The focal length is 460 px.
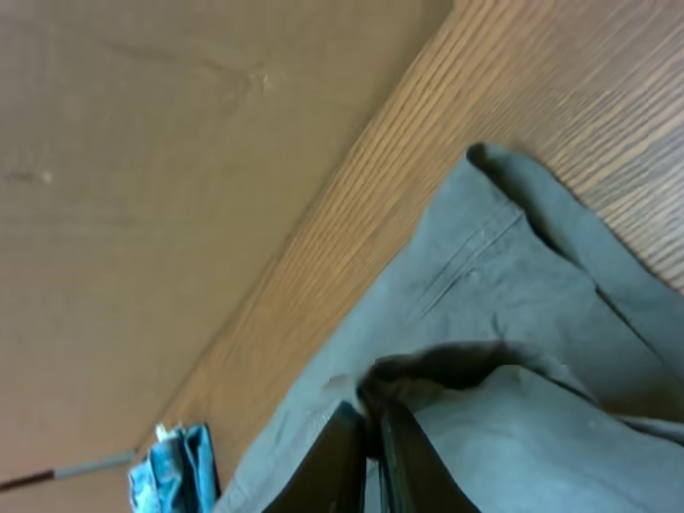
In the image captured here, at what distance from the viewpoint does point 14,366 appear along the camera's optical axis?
18.27 inches

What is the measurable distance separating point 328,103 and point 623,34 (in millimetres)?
188

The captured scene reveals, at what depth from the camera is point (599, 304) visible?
0.206 metres

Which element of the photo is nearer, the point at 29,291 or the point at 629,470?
the point at 629,470

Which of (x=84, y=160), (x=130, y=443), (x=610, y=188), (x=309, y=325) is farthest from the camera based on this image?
(x=130, y=443)

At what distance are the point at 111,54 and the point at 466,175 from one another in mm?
202

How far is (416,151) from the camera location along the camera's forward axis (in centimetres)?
31.7

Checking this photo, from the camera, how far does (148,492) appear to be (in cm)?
58.5

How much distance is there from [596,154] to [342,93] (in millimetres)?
180

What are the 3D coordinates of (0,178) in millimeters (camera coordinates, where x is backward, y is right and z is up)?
(-284, -202, 46)

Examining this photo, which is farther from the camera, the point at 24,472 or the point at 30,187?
the point at 24,472

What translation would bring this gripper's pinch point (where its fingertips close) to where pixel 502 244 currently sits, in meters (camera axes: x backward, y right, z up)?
(-0.154, 0.082, 0.041)

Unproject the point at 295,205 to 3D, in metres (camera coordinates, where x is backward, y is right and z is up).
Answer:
(-0.418, -0.040, 0.045)

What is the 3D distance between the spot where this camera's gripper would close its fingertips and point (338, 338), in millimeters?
284

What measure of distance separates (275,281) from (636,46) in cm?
35.7

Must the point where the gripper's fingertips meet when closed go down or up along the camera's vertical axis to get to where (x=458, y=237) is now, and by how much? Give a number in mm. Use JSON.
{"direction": "up", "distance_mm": 46}

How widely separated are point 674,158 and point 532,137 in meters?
0.072

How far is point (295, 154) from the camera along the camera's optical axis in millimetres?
363

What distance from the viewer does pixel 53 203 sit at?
1.032ft

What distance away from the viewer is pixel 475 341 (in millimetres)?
262

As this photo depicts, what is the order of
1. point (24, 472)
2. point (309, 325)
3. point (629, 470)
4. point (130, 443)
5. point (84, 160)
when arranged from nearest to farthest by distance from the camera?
point (629, 470)
point (84, 160)
point (309, 325)
point (24, 472)
point (130, 443)

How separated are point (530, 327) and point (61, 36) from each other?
10.83 inches

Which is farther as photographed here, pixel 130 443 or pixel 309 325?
pixel 130 443

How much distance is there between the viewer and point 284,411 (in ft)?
1.448

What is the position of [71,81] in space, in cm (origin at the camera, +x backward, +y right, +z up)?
(-25.2, -14.3, 9.3)

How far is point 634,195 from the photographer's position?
0.657 feet

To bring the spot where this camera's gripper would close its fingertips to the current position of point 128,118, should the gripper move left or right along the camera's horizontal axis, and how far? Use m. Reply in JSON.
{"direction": "left", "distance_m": 0.133}
